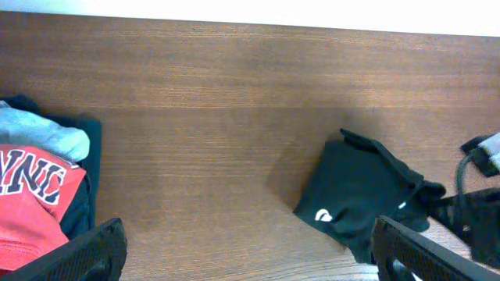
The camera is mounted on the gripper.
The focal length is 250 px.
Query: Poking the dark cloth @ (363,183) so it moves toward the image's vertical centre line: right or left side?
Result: Right
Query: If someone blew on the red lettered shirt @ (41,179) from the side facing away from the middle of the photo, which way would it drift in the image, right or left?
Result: Right
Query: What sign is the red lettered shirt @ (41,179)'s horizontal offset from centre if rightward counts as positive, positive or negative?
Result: Negative
